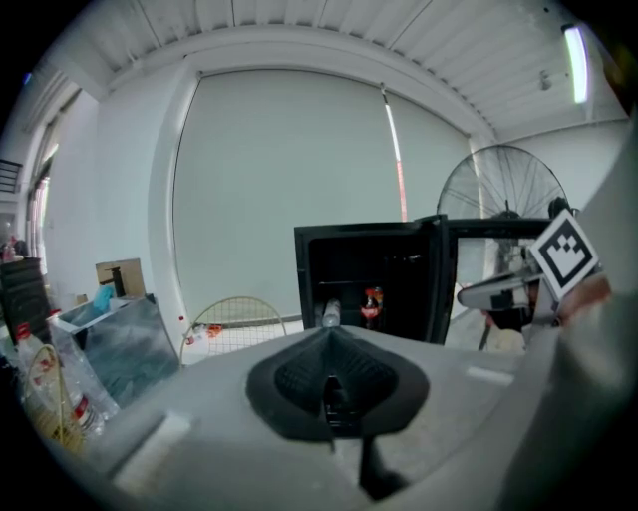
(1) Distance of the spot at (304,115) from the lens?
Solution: Somewhere near 909 mm.
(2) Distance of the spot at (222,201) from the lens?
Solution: Somewhere near 854 mm.
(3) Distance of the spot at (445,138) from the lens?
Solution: Somewhere near 1281 mm.
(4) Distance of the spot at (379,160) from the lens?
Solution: Somewhere near 1103 mm.
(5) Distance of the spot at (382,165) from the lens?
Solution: Somewhere near 1114 mm.
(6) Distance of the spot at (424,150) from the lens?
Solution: Somewhere near 1212 mm.
